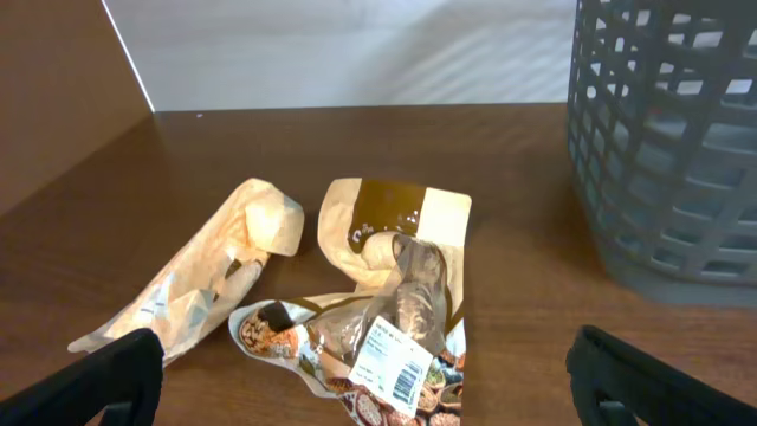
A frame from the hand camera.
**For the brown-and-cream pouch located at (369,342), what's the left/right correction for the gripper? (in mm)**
5 millimeters left

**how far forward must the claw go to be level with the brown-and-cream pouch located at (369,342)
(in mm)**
95 millimeters

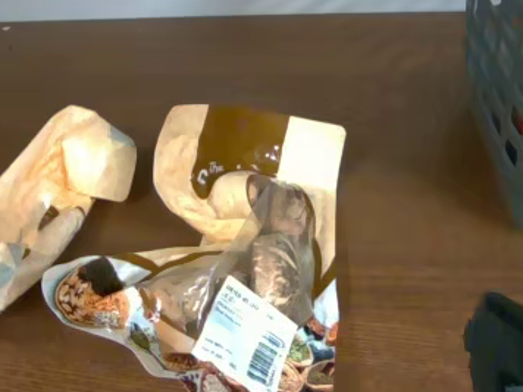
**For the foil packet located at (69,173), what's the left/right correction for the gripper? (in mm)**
114 millimeters left

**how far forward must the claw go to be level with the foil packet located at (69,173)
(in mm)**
223 millimeters

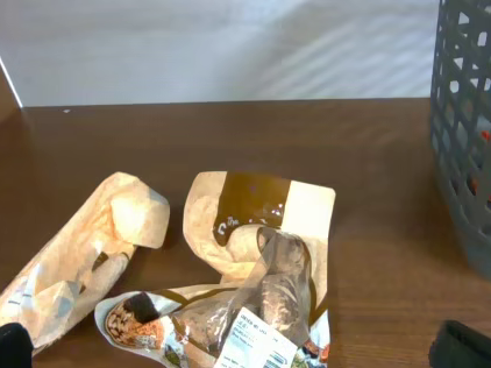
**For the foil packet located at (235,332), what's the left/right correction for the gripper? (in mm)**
5 millimeters left

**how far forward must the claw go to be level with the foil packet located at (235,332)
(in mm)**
95 millimeters

